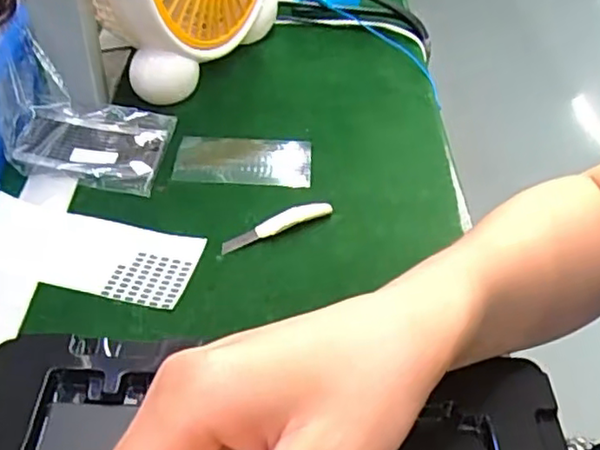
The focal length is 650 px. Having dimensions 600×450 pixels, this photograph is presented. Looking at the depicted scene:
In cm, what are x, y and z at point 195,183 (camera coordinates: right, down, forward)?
(-8.1, -3.2, 50.2)

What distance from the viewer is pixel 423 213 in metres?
0.49

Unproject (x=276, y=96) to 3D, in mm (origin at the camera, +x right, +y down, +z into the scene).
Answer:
(-21, -117, 588)

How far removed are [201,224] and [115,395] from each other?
0.585 ft

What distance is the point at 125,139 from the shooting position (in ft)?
1.70

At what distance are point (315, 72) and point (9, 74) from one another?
0.28 metres

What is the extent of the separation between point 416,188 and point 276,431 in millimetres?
352

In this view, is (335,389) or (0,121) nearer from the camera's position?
(335,389)

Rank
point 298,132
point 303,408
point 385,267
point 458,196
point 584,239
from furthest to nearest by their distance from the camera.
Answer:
point 298,132, point 458,196, point 385,267, point 584,239, point 303,408

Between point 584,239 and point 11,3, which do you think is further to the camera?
point 11,3

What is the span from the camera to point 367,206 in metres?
0.49

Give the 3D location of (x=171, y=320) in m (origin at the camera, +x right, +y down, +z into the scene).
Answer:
(-0.080, 0.060, 0.400)

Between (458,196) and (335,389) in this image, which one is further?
(458,196)

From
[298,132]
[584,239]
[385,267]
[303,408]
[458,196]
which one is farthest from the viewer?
[298,132]

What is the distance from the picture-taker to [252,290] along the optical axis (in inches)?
16.60

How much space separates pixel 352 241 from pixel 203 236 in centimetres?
10.5

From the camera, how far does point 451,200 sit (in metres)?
0.50

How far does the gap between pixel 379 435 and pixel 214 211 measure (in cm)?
30.4

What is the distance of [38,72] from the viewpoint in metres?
0.49

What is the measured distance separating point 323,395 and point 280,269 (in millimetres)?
252

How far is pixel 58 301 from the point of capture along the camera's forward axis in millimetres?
407

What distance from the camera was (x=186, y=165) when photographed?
527mm

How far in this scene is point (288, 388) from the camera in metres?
0.18
